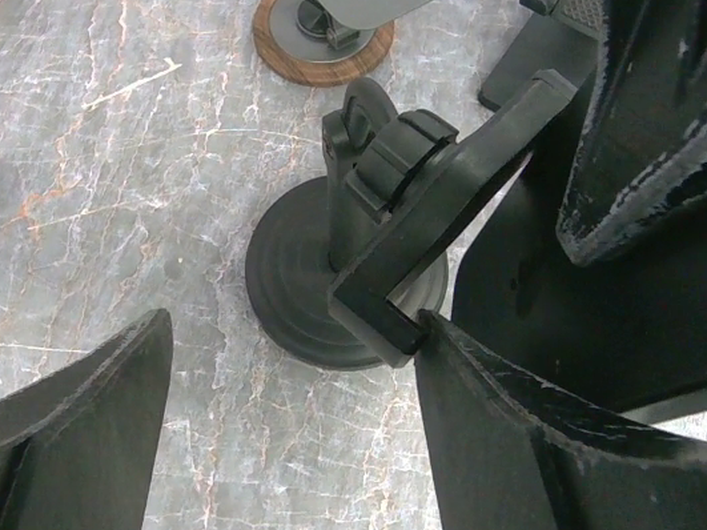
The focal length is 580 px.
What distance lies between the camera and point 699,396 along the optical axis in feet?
0.250

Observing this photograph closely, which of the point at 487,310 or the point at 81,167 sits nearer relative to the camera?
the point at 487,310

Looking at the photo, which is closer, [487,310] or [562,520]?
[562,520]

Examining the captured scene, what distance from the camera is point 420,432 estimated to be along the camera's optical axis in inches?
11.98

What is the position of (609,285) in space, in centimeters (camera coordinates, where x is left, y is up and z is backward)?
(-4.1, -0.3, -9.8)

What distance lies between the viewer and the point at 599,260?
97 mm

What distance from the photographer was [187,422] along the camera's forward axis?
0.300m

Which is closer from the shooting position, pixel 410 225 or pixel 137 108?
pixel 410 225

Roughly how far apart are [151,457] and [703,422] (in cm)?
29.5

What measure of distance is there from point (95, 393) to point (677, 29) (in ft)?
0.317

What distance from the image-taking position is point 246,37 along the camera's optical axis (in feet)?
1.251

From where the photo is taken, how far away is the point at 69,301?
31.8 centimetres

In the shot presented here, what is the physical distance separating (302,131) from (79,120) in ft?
0.479

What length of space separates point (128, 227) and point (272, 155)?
97mm

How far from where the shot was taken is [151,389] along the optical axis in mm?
123

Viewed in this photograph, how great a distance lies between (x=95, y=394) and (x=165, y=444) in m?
0.228

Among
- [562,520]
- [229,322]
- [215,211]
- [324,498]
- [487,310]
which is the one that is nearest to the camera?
[562,520]

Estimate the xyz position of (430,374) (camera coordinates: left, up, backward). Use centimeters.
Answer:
(-1.7, -2.4, -13.1)

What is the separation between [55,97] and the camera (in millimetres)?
361

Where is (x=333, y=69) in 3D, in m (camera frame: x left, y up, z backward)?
(0.014, 0.126, -0.368)

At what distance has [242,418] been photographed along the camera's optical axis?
0.302 m

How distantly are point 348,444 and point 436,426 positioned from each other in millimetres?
185

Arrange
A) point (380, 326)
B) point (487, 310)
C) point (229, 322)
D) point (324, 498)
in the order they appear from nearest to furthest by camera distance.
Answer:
point (380, 326) → point (487, 310) → point (324, 498) → point (229, 322)
